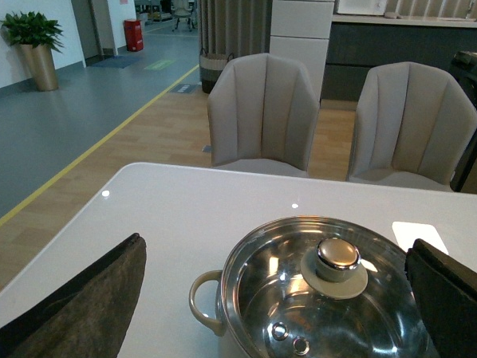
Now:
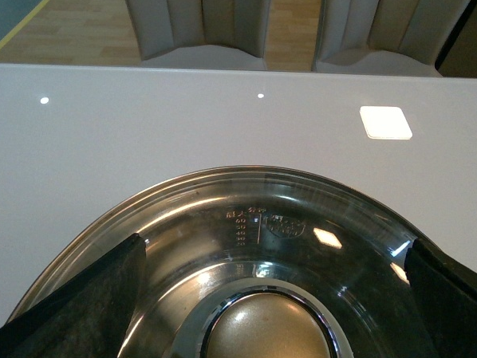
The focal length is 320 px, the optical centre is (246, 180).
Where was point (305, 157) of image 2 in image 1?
hidden
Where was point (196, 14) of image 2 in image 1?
[257, 137]
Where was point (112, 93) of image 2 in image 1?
[215, 185]
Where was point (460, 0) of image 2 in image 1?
[462, 138]
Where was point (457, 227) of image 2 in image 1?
hidden
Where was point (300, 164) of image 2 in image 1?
hidden
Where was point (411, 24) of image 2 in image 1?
[426, 153]
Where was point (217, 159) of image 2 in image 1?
hidden
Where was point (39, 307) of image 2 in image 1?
on the gripper
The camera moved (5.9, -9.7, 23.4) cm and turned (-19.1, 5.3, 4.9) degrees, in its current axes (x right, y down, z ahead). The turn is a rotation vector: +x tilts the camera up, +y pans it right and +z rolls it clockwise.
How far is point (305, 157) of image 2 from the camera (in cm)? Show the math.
Same point in image 1: hidden, so can't triangulate
Estimated depth ≈ 43.5 cm
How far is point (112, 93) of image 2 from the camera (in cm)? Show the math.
Same point in image 1: (215, 185)
Lens distortion: small
With the camera's turn undone = (215, 185) rotated by (19.1, -5.3, -4.9) degrees = (178, 78)
Disparity in x = 178 − 112 = 66 px
Pixels from centre = 178 − 246 = -68 px
Depth = (focal length × move right − pixels from centre × move ahead) ÷ disparity = (320 × 5.9 − (-68) × 23.4) ÷ 66 = (1888 − (-1591.2)) ÷ 66 = 3479.2 ÷ 66 = 52.7 cm
